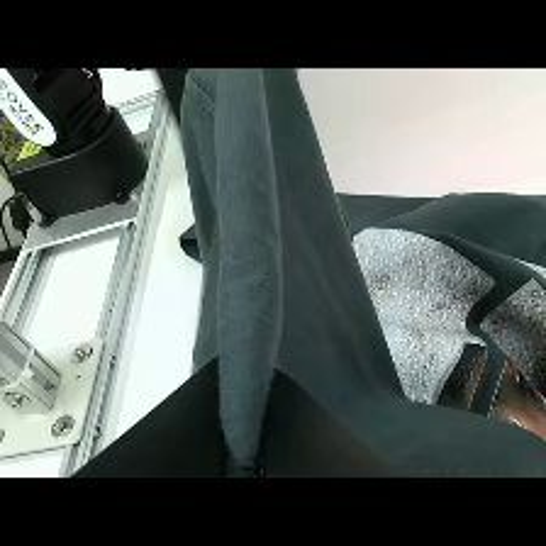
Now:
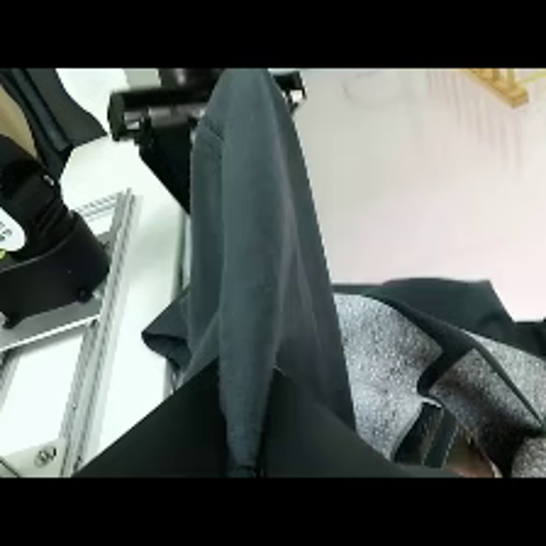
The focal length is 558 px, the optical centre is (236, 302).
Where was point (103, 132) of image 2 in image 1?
hidden
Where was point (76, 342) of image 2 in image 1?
[113, 243]
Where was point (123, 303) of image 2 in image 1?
[160, 206]
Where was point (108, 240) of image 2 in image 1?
[146, 138]
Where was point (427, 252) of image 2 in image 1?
[488, 162]
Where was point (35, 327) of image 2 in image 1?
[71, 227]
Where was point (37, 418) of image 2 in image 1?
[74, 316]
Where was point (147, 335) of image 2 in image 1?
[184, 239]
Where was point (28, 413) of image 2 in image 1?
[65, 311]
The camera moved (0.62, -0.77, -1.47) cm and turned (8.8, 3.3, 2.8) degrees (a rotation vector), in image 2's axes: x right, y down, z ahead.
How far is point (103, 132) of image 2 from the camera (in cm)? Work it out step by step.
Same point in image 1: hidden, so can't triangulate
Depth ≈ 124.6 cm
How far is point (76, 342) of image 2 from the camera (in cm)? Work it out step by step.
Same point in image 1: (113, 243)
Lens distortion: small
Without the rotation = (113, 243) rotated by (-8.8, -3.3, -2.8) degrees = (79, 336)
Disparity in y = 336 - 342 = -6 px, too small to triangulate
Depth ≈ 65.4 cm
